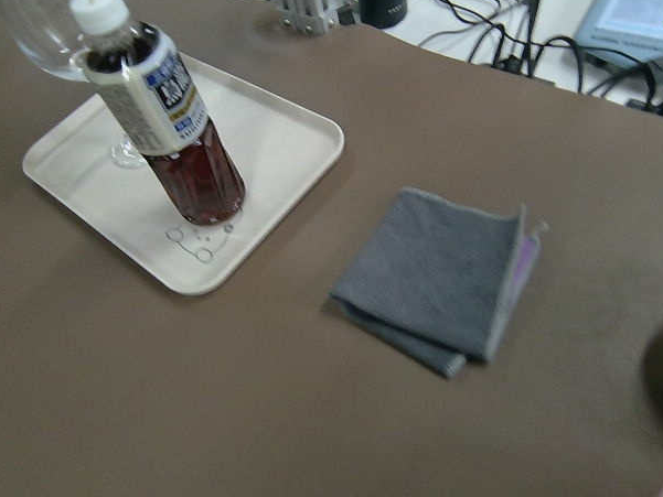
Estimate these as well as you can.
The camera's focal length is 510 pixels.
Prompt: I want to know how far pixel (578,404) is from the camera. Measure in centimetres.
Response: About 34.2 centimetres.

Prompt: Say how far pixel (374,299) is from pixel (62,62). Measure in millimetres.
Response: approx 312 millimetres

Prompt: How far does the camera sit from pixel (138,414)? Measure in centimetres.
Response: Maybe 38.9 centimetres.

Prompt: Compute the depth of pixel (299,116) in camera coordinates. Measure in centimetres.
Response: Pixel (299,116) sits about 53.9 centimetres away.

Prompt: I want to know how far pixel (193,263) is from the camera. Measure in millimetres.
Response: Depth: 459 millimetres.

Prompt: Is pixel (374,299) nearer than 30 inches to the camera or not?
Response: Yes

